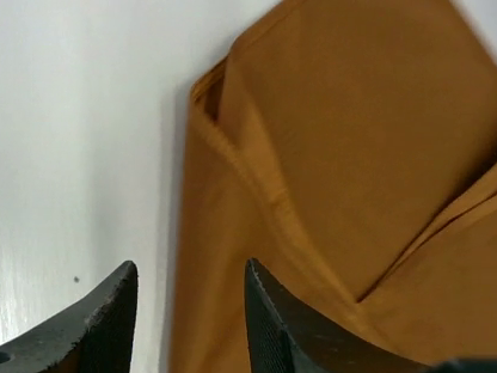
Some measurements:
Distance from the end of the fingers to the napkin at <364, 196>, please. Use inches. 6.6
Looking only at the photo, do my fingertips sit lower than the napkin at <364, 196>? yes
